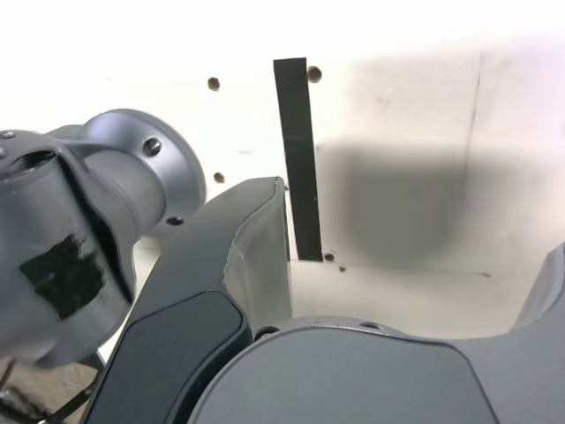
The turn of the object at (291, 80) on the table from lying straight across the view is 83 degrees.
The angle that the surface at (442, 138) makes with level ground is 0 degrees.
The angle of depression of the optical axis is 55 degrees.
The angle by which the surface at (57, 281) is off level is 71 degrees.
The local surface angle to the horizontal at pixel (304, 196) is 0 degrees.
